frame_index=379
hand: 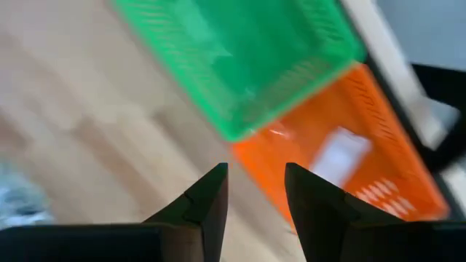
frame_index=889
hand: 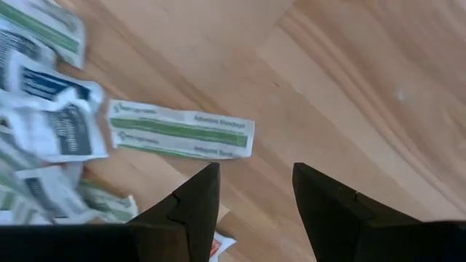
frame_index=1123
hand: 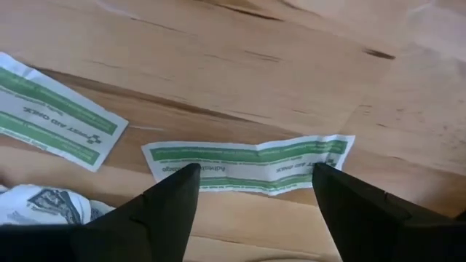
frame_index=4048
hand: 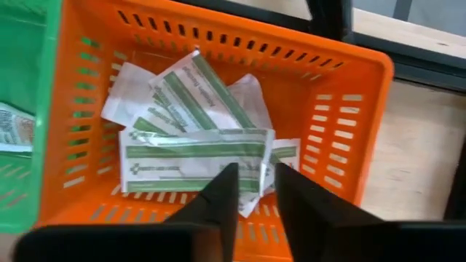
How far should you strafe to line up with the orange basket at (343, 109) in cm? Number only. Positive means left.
-5.1
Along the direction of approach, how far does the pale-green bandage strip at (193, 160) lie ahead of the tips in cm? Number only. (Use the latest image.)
2.3
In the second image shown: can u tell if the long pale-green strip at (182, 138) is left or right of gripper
left
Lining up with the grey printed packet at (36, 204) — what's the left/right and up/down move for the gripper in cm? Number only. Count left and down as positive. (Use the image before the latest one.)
(10.0, 1.1)
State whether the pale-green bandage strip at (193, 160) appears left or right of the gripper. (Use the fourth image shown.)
left
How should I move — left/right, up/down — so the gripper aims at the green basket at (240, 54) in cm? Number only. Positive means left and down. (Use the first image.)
(0.8, -4.5)
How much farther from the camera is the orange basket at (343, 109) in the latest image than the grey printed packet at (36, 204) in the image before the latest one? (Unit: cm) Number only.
3.2
